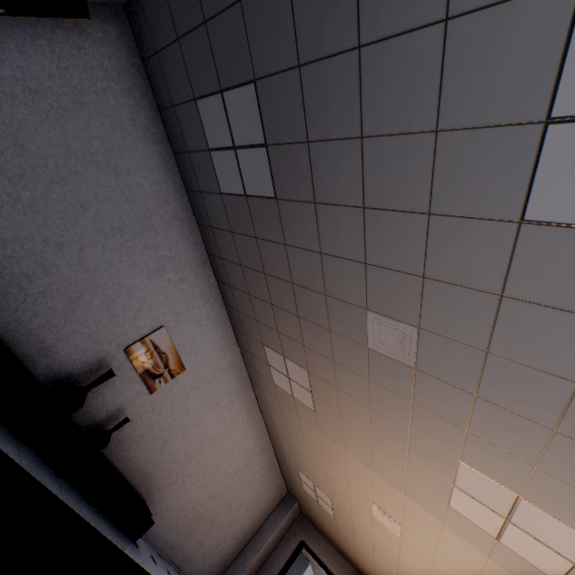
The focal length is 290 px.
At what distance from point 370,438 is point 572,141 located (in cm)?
376

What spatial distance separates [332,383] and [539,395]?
90.3 inches

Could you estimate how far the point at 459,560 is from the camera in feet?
12.7

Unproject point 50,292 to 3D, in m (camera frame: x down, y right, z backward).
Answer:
(0.05, -2.75, -3.37)

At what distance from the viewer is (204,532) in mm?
6548

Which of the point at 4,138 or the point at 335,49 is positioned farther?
the point at 4,138

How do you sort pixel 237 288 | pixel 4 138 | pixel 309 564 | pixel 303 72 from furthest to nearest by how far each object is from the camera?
pixel 309 564
pixel 237 288
pixel 4 138
pixel 303 72

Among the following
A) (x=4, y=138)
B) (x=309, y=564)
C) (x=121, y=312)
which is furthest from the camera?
(x=309, y=564)

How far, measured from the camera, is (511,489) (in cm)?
264

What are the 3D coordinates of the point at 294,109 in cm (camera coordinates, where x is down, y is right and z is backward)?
(-142, 6, -230)

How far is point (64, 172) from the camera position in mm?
3173

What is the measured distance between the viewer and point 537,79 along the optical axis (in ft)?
4.39

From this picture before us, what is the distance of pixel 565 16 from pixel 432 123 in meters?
0.61

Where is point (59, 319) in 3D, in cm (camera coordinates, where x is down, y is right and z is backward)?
(38, -275, -351)

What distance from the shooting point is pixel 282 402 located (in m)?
5.57

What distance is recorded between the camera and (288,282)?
352 cm

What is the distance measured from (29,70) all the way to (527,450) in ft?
18.3

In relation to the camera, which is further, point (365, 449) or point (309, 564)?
point (309, 564)

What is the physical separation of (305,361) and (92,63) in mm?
4325

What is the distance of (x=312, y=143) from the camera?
2338 millimetres

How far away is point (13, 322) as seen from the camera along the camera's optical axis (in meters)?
3.21

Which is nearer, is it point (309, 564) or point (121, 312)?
point (121, 312)

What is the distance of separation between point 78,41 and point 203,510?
26.6 ft
